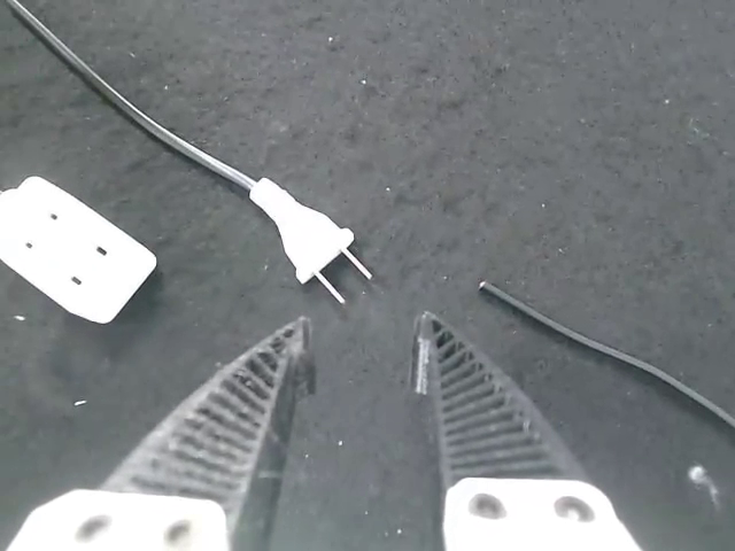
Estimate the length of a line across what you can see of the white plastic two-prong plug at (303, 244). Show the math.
True span ~ 2.0 cm
Edges: (292, 263), (323, 214)
Span in the image = sqrt((323 - 292)**2 + (263 - 214)**2) = 58 px
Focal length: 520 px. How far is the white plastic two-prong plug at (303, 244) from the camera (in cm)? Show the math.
Depth = focal length * true span / span in the image = 520 * 2.0 / 58 = 17.9 cm
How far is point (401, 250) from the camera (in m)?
0.191
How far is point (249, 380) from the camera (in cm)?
10.4
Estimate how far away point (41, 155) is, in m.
0.196
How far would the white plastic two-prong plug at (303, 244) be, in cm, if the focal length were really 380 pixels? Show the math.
Depth = focal length * true span / span in the image = 380 * 2.0 / 58 = 13.1 cm
